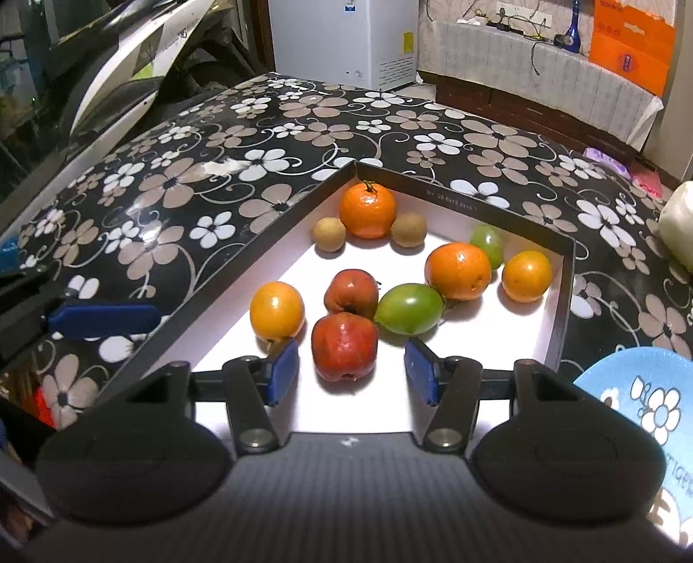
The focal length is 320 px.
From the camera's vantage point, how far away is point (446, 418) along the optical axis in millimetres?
65

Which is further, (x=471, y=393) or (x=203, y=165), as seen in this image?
(x=203, y=165)

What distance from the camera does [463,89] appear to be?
1507 millimetres

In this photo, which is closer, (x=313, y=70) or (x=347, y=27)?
(x=347, y=27)

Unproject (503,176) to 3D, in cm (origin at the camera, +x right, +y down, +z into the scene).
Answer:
(16.0, -9.5, 30.4)

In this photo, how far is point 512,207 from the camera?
26.9cm

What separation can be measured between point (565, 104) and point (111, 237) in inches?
68.79

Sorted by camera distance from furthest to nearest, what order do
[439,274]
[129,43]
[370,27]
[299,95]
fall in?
[370,27]
[129,43]
[299,95]
[439,274]

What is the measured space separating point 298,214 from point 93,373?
191 millimetres

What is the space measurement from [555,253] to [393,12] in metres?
1.89

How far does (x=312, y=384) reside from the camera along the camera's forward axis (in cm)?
16.5

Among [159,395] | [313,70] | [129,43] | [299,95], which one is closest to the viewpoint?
[159,395]

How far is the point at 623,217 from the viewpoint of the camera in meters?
0.26

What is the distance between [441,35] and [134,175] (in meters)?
1.67

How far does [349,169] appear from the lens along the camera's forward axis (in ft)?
0.79

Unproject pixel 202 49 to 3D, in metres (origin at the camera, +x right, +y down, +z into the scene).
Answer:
(-0.616, -0.899, 1.003)

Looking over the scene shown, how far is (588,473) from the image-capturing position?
36mm

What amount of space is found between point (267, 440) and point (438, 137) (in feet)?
1.25

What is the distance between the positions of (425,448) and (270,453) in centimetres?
2.9

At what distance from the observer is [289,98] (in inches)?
18.89

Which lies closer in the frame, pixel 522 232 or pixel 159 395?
pixel 159 395

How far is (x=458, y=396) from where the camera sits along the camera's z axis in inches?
2.93

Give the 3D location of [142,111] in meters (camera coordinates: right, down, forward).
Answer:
(-0.669, -0.496, 0.782)
